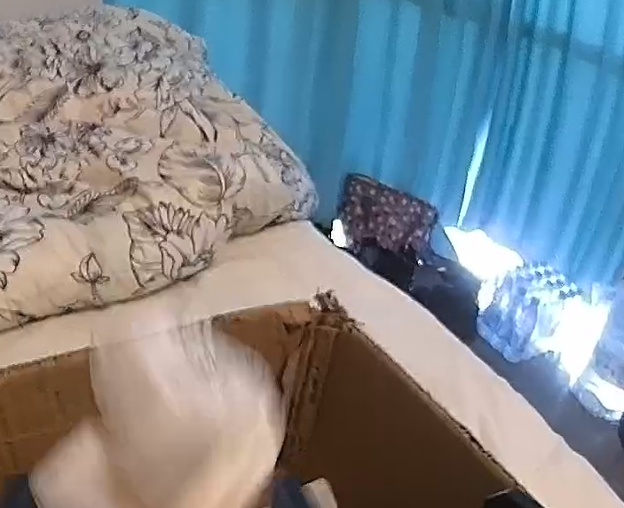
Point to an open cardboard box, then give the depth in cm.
column 397, row 388, 27.5 cm
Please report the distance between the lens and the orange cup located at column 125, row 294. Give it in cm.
Not in this picture
